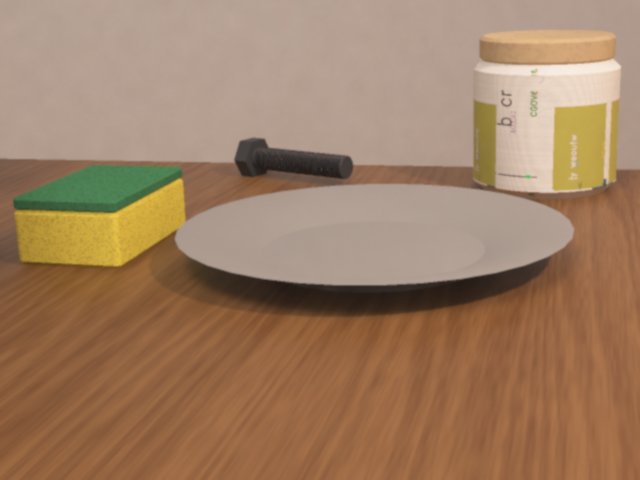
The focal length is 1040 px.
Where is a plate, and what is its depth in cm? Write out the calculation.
Position in the image: (374, 236)
Edge pixels: (175, 238), (571, 238)
Apparent size = 571 - 175 = 396 px
Actual size ≈ 18.9 cm
Depth = focal length * actual size / apparent size = 1040 * 18.9 / 396 = 49.6 cm
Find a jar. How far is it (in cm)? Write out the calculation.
Position in the image: (546, 113)
Edge pixels: (473, 115), (618, 115)
Apparent size = 618 - 473 = 145 px
Actual size ≈ 8.7 cm
Depth = focal length * actual size / apparent size = 1040 * 8.7 / 145 = 62.4 cm
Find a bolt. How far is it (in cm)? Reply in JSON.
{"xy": [289, 161], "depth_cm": 69.8}
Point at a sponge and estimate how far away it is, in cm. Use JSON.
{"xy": [99, 215], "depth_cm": 50.7}
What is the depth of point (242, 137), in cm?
323.1
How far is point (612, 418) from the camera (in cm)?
33.2
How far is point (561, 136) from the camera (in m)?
0.61
